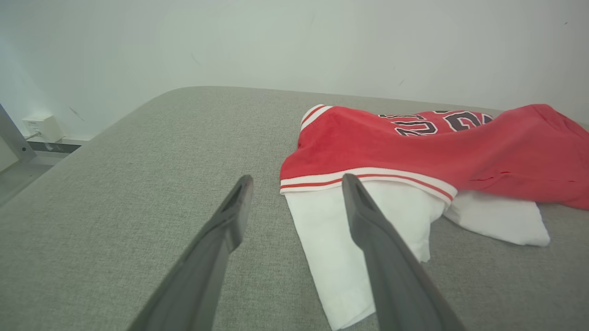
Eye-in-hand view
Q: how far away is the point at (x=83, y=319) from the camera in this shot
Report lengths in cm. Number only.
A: 15
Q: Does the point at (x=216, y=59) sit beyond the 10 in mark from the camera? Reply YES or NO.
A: YES
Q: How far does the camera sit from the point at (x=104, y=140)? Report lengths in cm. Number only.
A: 31
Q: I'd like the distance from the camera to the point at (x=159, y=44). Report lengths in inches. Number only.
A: 23
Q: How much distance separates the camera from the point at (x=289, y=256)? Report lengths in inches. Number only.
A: 7
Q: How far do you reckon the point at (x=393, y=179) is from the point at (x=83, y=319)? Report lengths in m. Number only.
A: 0.26
